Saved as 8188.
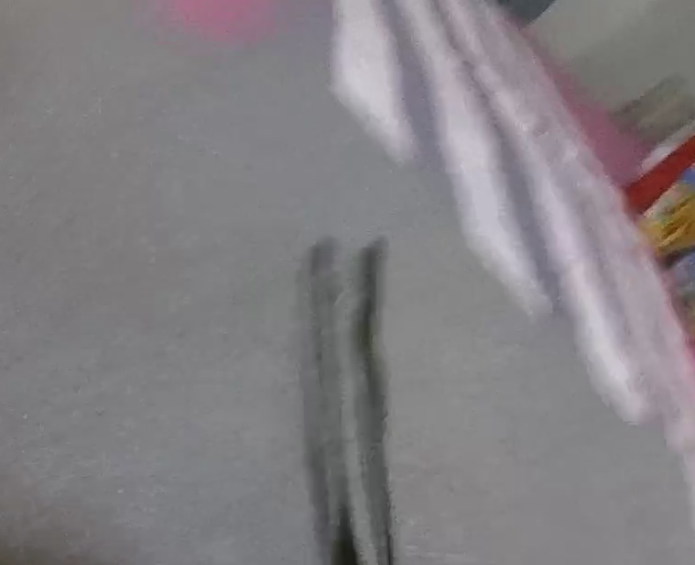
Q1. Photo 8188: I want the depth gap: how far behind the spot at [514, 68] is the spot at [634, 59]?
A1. The additional distance from the camera to the spot at [634, 59], beyond the spot at [514, 68], is 113.1 centimeters.

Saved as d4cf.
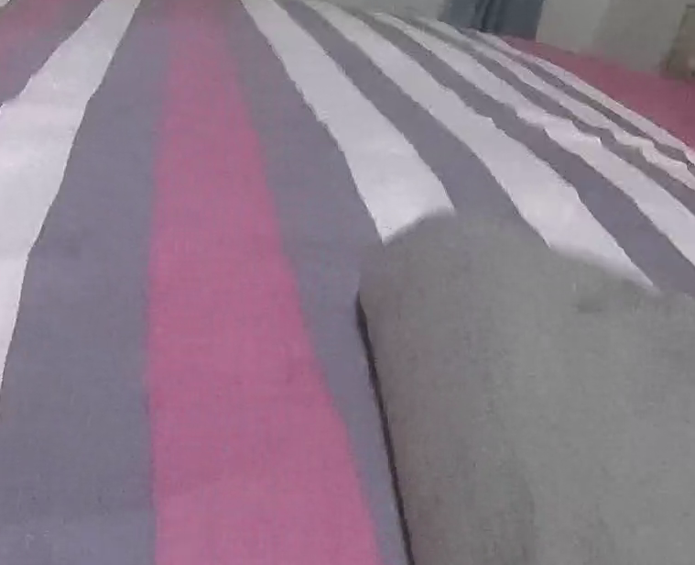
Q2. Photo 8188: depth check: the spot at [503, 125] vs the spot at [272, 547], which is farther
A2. Between the spot at [272, 547] and the spot at [503, 125], the one that lies farther from the camera is the spot at [503, 125].

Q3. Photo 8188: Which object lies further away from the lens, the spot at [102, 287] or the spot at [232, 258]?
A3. Of the spot at [102, 287] and the spot at [232, 258], the one with the larger depth is the spot at [232, 258].

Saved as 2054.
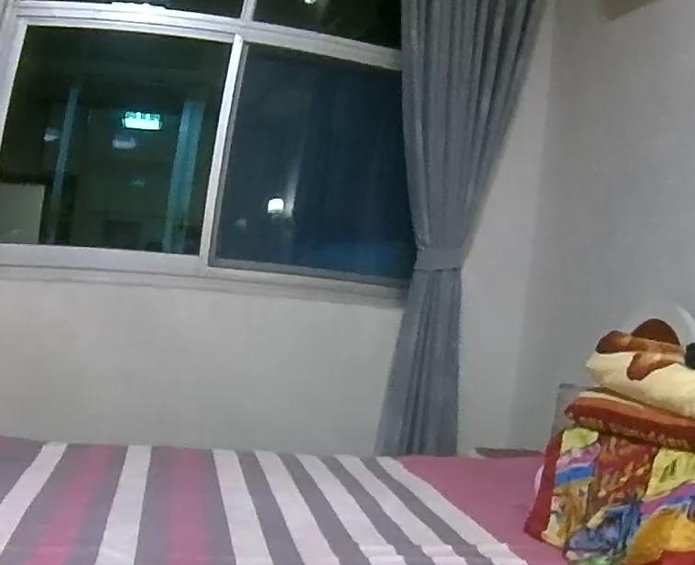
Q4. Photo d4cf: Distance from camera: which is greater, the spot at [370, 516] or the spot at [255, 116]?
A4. Between the spot at [370, 516] and the spot at [255, 116], the more distant from the lens is the spot at [255, 116].

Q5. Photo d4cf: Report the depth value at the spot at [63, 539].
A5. The camera is separated from the spot at [63, 539] by 12.8 centimeters.

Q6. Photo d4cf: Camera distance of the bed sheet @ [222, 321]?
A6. The range from the camera to the bed sheet @ [222, 321] is 20.9 centimeters.

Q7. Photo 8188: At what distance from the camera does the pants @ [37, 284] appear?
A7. Looking through the camera, the pants @ [37, 284] are about 14.3 centimeters away.

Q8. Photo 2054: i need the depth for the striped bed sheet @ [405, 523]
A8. From where the picture was taken, the striped bed sheet @ [405, 523] is about 117.7 centimeters away.

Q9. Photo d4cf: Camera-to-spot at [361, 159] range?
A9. The z-distance from the camera to the spot at [361, 159] is 36.9 centimeters.

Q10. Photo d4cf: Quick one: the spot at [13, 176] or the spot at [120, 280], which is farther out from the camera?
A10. Between the spot at [120, 280] and the spot at [13, 176], the object deeper in the scene is the spot at [13, 176].

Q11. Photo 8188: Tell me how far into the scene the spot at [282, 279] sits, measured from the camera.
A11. Measured from the camera, the spot at [282, 279] is 19.5 centimeters away.

